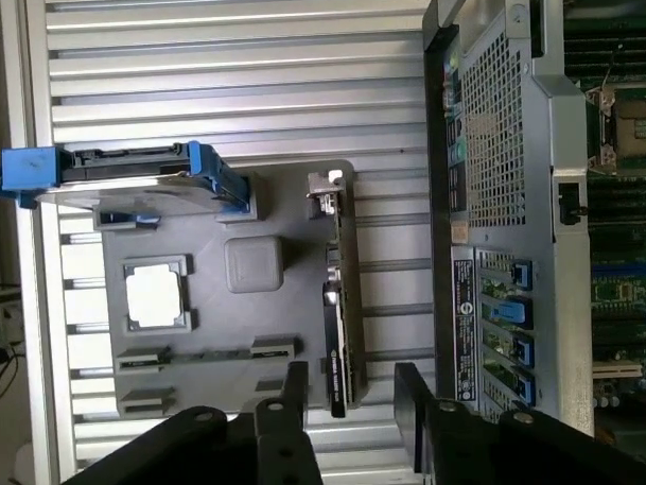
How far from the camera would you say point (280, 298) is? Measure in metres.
0.353 m.
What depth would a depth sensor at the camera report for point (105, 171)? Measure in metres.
0.205 m.
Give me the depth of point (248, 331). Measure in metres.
0.353 m.
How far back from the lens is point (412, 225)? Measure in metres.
0.362 m.
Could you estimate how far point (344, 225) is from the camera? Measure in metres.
0.346 m.
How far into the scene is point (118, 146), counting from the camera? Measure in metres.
0.364 m.
